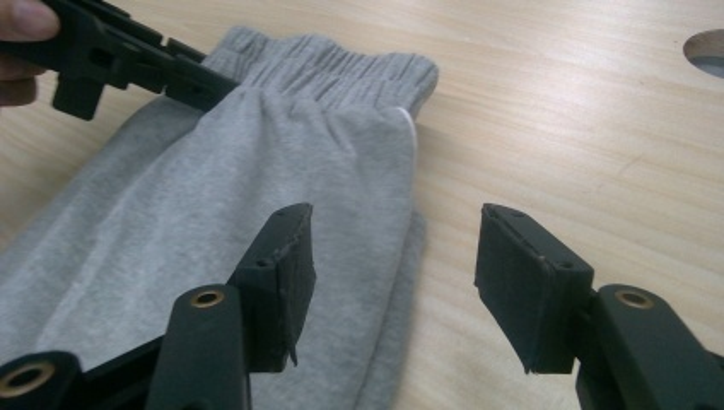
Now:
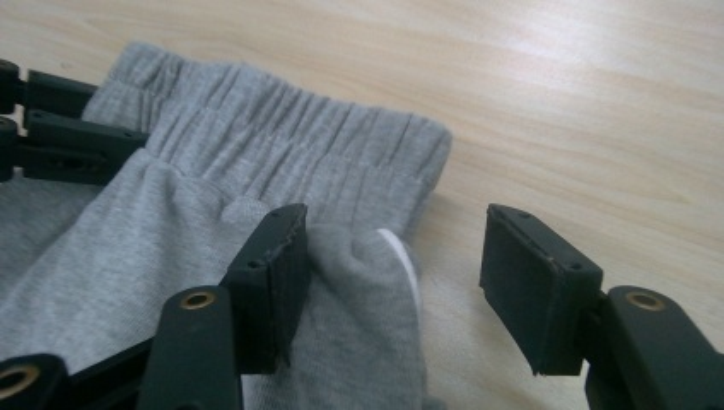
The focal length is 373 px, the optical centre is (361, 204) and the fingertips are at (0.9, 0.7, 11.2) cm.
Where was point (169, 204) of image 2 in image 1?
[261, 108]
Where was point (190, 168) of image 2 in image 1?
[275, 89]
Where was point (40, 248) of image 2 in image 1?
[161, 149]
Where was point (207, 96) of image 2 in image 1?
[289, 51]
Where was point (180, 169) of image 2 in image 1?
[268, 91]
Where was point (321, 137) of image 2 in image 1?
[357, 72]
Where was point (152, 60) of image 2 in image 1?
[249, 36]
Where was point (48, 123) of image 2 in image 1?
[185, 60]
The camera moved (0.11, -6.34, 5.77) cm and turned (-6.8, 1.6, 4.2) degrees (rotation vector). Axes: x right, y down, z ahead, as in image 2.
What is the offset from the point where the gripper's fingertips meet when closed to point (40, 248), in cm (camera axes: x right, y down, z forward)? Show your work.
Match in image 1: (161, 149)
Lens distortion: small
Without the rotation = (161, 149) rotated by (6.8, -1.6, -4.2) degrees = (137, 117)
Shift in y = 117 - 248 = -131 px
Pixels from centre = 117 - 204 = -87 px
Depth = (focal length · move down - pixels from centre · move ahead) / shift = (373 · (-6.34) - (-87) · 5.77) / (-131) = (-2364.82 - (-501.99)) / (-131) = -1862.83 / (-131) = 14.2 cm
Right of the camera ≈ -12.4 cm
Down from the camera ≈ 1.7 cm
Offset = (right, down, depth) - fingertips = (-12.4, 1.7, 14.2) - (0.9, 0.7, 11.2) = (-13.3, 1.0, 3.0) cm
Between the fingers? no
